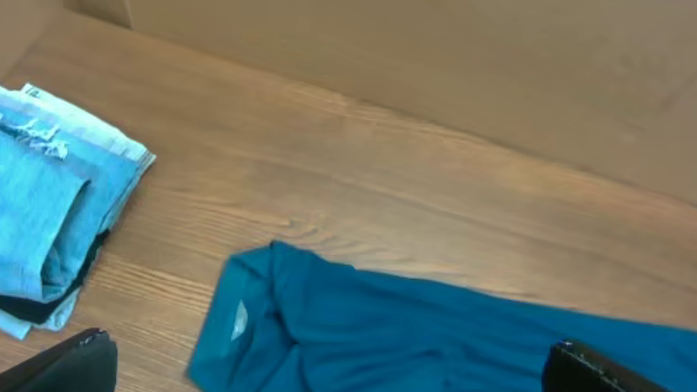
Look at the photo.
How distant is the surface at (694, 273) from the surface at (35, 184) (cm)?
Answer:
approx. 93.1 cm
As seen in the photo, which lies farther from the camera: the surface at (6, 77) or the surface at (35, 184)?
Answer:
the surface at (6, 77)
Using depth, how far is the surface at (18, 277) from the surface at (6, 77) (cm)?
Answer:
approx. 40.1 cm
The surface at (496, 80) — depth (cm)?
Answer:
approx. 68.2 cm
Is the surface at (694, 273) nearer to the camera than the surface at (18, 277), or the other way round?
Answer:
the surface at (18, 277)
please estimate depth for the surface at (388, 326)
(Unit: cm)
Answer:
approx. 58.5 cm
